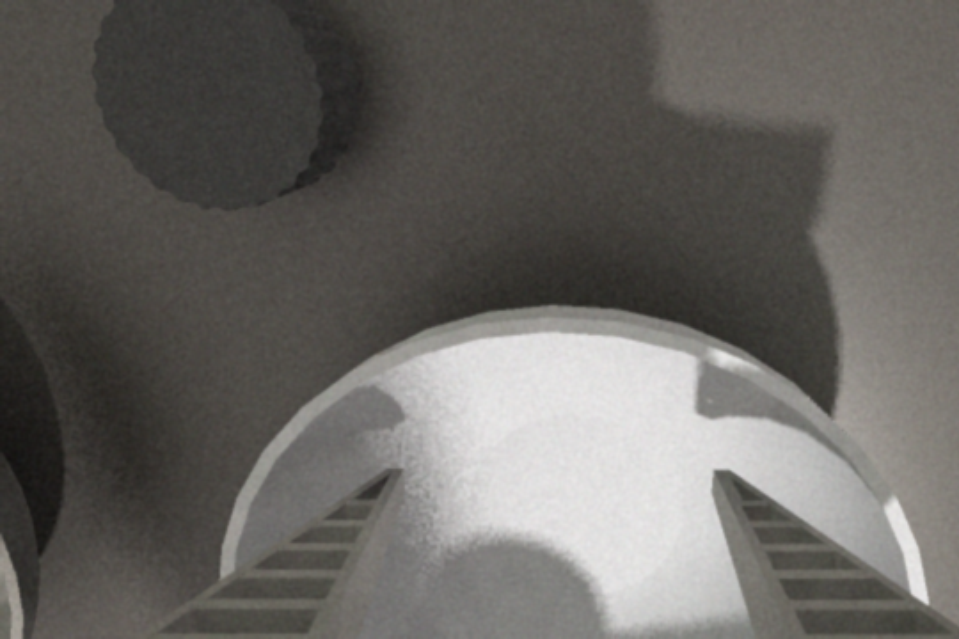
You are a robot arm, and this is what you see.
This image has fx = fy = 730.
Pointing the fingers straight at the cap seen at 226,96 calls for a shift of 2.8 inches left and 3.5 inches up.
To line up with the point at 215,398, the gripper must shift left.
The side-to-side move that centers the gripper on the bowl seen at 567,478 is 0.1 inches right.
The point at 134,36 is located 5.3 inches from the end effector's fingertips.
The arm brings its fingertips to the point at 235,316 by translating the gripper 3.5 inches left, 1.2 inches up and 1.4 inches forward.
